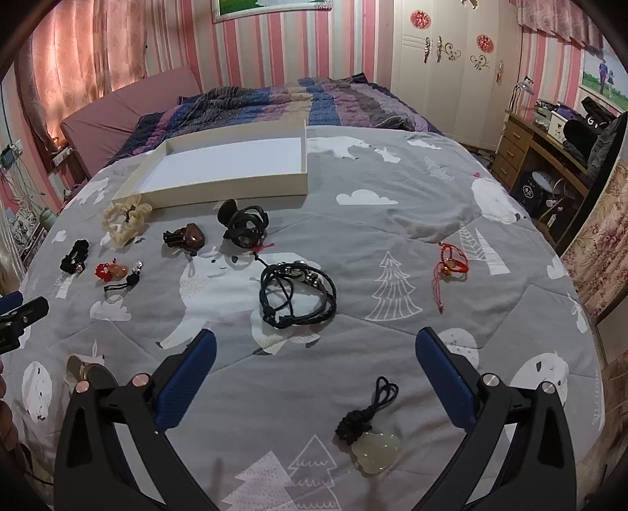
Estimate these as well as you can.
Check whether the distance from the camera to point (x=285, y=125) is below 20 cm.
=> no
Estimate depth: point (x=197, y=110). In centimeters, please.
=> It's about 144.8 cm away.
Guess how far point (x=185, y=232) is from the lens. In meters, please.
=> Its depth is about 0.268 m.
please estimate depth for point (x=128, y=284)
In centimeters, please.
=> Point (x=128, y=284) sits about 21.9 cm away.
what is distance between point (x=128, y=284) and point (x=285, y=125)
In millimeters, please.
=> I'd say 410 mm.
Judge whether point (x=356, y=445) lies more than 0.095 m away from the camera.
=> yes
